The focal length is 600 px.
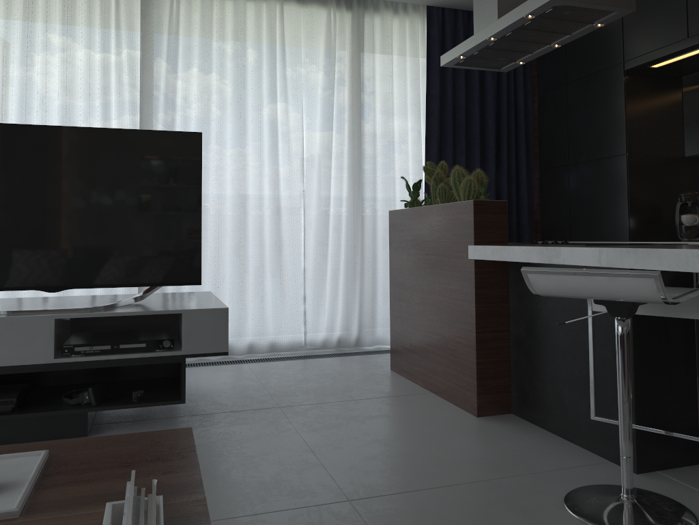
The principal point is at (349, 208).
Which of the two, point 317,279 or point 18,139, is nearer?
point 18,139

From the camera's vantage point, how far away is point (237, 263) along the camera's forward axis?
4.10 metres

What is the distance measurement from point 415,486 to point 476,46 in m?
2.19

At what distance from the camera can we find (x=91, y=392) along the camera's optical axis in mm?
2422

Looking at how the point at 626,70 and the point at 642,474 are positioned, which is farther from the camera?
the point at 626,70

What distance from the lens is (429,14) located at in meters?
4.63

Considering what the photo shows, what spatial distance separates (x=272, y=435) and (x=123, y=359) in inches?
26.5

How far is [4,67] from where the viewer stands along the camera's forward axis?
3754mm

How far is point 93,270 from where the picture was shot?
262cm

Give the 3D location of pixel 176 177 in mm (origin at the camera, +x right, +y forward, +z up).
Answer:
(-787, 2741, 142)

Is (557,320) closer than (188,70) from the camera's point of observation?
Yes

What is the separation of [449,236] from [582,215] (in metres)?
1.78

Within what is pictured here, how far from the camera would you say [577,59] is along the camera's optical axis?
14.2ft

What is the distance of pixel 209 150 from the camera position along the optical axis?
4.11 m

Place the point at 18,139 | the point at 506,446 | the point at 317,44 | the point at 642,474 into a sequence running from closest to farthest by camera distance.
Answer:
the point at 642,474 → the point at 506,446 → the point at 18,139 → the point at 317,44

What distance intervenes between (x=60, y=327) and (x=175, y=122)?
1876mm

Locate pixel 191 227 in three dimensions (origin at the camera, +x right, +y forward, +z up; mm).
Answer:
(-721, 2752, -88)

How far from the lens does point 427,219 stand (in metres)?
3.17

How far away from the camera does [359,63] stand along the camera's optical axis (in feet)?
14.5

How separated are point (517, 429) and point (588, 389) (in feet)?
1.32

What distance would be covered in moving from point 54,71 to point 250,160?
1373 millimetres

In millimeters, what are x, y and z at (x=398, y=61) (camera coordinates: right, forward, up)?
(372, 4598, 1117)

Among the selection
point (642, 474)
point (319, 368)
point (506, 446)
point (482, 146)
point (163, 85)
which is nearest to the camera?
point (642, 474)
